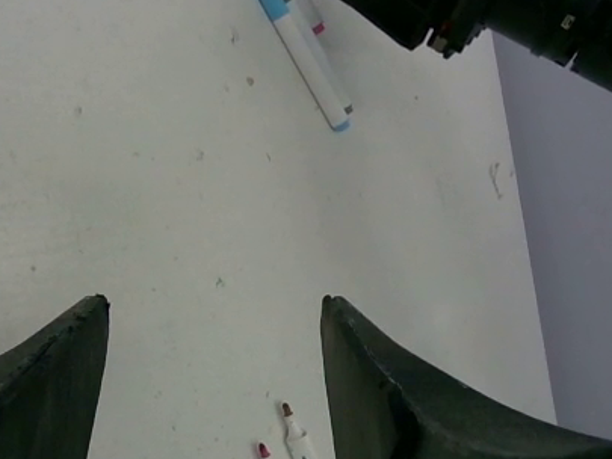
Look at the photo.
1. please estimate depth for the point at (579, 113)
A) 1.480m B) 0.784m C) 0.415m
B) 0.784m
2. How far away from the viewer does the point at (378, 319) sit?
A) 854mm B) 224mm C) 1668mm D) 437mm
D) 437mm
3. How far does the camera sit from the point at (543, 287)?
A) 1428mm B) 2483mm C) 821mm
C) 821mm
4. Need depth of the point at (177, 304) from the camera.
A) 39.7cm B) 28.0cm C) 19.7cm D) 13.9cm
B) 28.0cm
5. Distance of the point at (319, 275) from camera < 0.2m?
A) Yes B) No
B) No
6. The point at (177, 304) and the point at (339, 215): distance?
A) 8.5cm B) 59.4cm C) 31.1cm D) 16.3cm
D) 16.3cm
